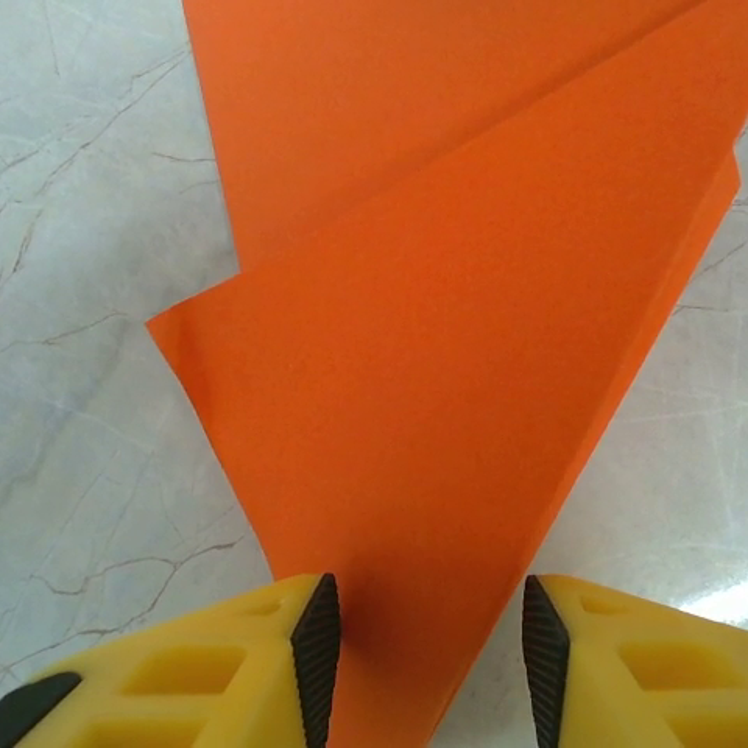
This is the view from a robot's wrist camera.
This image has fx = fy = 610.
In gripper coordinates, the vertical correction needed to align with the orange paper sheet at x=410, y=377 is 3 cm up.
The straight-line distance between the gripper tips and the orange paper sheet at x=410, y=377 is 4 cm.
